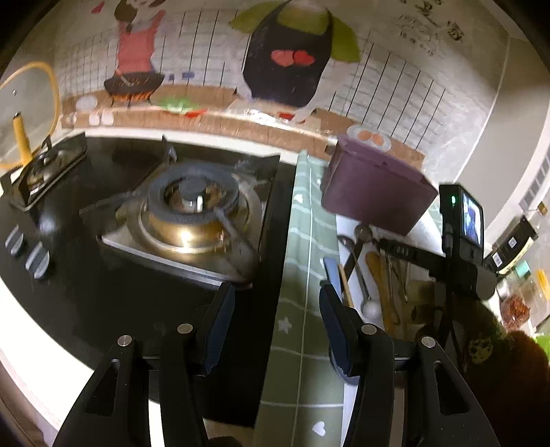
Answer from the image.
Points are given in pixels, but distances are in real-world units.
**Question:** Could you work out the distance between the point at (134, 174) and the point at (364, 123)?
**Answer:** Roughly 18.5in.

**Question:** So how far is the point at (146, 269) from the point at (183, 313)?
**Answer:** Roughly 2.5in.

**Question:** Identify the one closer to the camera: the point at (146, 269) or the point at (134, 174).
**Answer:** The point at (146, 269).

